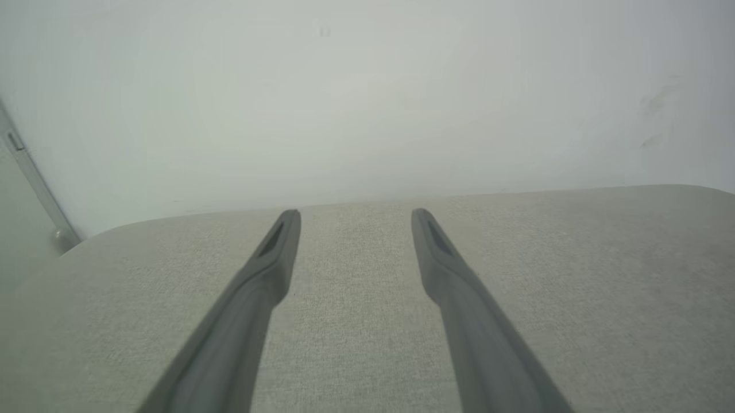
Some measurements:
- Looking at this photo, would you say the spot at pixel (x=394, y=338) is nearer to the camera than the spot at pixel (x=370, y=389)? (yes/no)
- no
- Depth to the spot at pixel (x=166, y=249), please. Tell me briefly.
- Approximately 36.0 centimetres.
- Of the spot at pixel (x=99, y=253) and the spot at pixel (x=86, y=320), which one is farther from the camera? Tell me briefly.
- The spot at pixel (x=99, y=253) is further away.
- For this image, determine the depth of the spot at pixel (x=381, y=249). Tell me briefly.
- Approximately 33.2 centimetres.
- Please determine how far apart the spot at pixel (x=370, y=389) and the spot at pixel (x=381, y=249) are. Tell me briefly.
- Roughly 15.7 centimetres in a straight line.
